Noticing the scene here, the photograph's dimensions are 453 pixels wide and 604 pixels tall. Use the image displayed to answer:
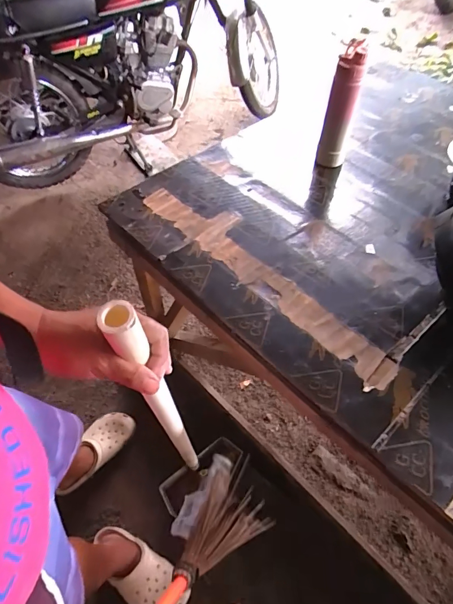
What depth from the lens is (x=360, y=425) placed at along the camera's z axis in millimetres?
610

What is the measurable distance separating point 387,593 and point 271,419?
579 mm

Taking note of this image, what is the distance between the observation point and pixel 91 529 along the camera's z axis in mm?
1125

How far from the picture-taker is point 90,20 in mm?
1653

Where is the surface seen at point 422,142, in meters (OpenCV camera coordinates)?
(0.601, -0.489, 1.177)

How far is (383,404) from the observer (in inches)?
24.91

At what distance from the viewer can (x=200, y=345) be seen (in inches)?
46.13

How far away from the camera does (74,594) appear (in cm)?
63.4

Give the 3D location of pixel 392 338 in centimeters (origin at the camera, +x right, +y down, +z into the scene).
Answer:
(30.8, 6.9, 71.2)

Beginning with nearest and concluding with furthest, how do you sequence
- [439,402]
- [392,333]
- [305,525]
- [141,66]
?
[439,402]
[392,333]
[305,525]
[141,66]

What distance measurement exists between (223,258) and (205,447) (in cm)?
61.9

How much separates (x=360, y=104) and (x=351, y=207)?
0.531m

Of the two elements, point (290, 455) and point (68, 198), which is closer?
point (290, 455)

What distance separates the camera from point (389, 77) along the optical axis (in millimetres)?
1472

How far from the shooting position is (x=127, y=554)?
1026 mm

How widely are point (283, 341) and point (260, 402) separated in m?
0.783

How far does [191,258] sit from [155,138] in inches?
73.84

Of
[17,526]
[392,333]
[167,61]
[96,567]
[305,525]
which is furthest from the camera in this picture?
[167,61]

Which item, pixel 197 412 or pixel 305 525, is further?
pixel 197 412

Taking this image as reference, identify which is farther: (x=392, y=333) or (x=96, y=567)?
(x=96, y=567)

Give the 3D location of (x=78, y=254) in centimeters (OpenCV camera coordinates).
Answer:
(-73.0, -23.3, 189.9)

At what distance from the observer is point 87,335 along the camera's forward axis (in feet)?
1.171

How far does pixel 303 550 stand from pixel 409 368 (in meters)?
0.665
